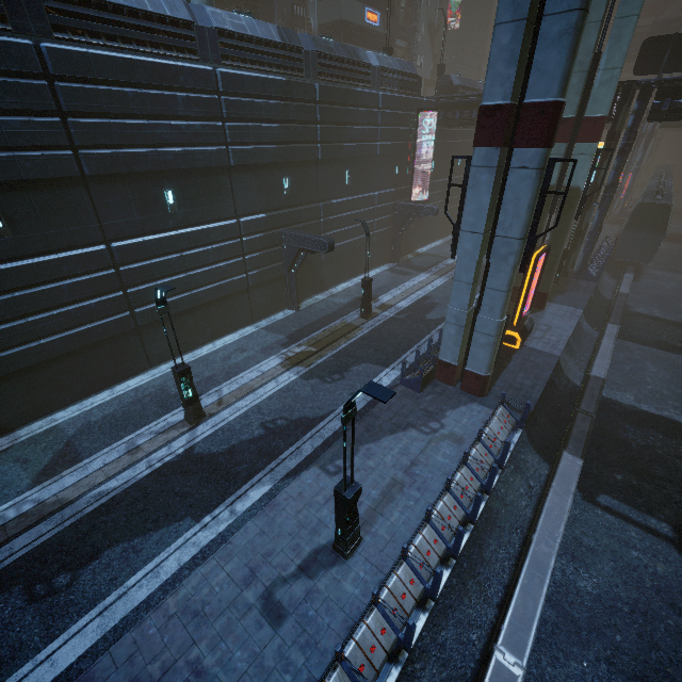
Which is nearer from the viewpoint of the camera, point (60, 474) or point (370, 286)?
point (60, 474)

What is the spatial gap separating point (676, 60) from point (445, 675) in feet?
116

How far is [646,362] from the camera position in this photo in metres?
18.3

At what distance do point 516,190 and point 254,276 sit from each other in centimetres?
1333

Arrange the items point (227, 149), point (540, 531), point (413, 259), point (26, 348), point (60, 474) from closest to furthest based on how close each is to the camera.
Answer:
point (540, 531)
point (60, 474)
point (26, 348)
point (227, 149)
point (413, 259)

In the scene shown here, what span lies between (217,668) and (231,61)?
20.8 meters

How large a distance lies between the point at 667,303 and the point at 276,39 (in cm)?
3043

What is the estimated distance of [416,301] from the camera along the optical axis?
897 inches

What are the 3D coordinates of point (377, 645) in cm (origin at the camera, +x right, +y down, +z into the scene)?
(75, 623, 699)

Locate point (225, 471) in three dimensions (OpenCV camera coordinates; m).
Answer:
(-3.81, 4.30, 11.23)

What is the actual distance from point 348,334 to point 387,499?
10.2 m

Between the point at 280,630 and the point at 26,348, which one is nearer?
the point at 280,630

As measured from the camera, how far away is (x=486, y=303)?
12.5 meters

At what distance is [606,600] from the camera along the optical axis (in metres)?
8.97

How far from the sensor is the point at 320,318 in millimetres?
20734

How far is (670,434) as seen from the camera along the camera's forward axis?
13938mm

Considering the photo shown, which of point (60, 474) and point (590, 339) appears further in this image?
point (590, 339)

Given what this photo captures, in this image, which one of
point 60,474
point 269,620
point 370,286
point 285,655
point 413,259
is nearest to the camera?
point 285,655

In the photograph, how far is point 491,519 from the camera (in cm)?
1030

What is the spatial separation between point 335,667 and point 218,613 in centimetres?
304

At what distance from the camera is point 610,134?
21.5 metres

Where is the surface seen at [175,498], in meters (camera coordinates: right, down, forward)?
(-5.06, 4.80, 10.41)

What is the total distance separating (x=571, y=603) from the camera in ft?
29.2
